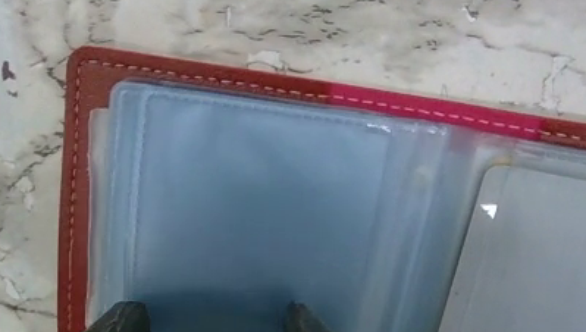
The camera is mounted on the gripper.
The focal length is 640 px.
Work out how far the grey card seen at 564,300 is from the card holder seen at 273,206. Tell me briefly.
About 6.8 cm, straight-line.

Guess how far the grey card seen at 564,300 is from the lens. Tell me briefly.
Roughly 14.5 cm from the viewpoint.

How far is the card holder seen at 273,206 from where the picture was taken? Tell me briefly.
14.5 cm from the camera.

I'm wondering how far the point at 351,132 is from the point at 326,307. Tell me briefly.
Just about 4.2 cm.

